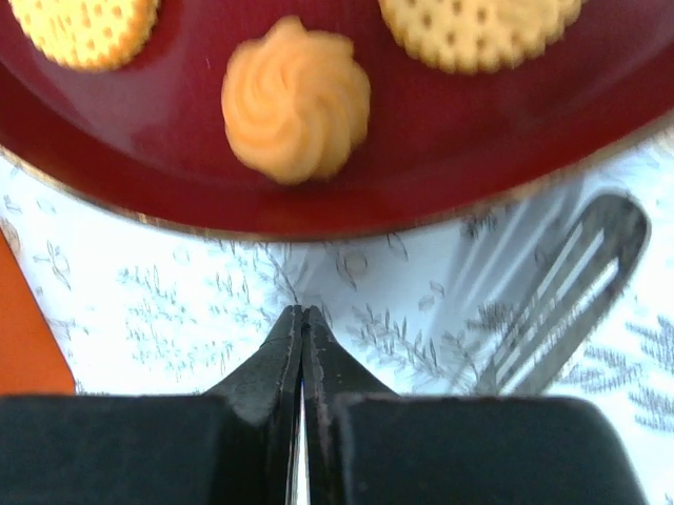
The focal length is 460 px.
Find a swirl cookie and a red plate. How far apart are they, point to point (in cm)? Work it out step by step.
Swirl cookie: at (296, 81), depth ≈ 11.6 cm
Red plate: at (119, 130), depth ≈ 14.9 cm
Difference in the image plane ≈ 5.9 cm
Depth difference = 14.9 - 11.6 = 3.3 cm
Distance = √(difference in the image plane² + depth difference²) = √(5.9² + 3.3²) = 6.8 cm
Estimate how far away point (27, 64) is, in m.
0.150
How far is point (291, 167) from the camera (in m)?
0.124
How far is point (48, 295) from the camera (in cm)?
18.4
